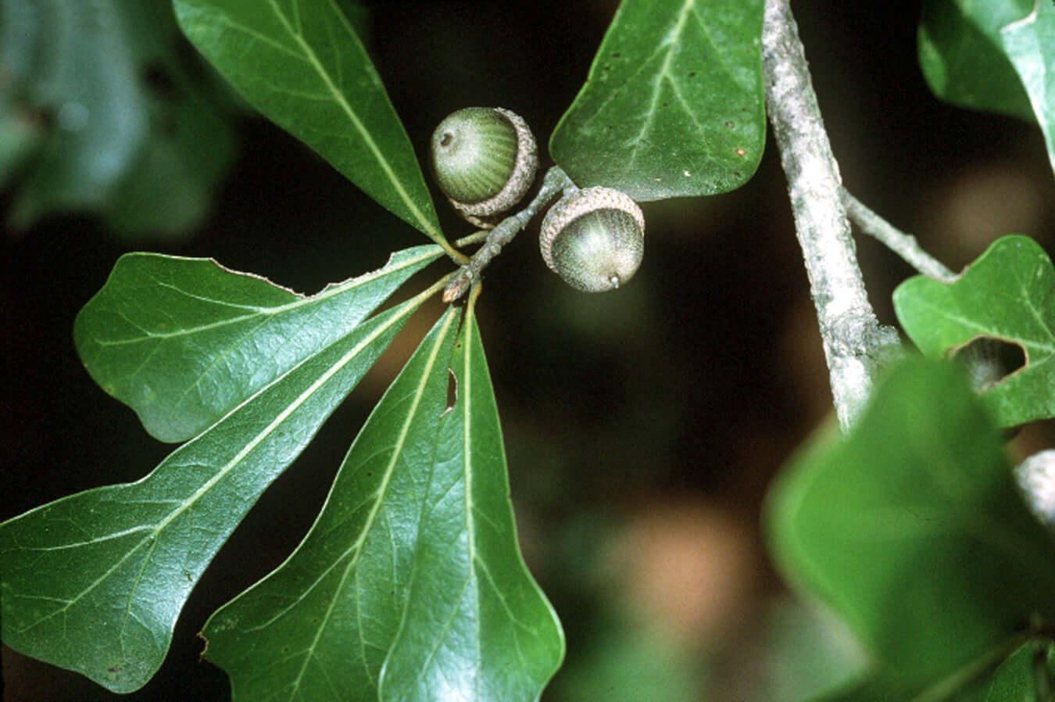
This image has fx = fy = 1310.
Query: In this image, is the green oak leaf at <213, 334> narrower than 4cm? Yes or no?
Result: yes
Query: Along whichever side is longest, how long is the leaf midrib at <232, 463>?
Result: roughly 5.8cm
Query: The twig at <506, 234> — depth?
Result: roughly 15.1cm
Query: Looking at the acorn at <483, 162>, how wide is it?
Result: roughly 1.2cm
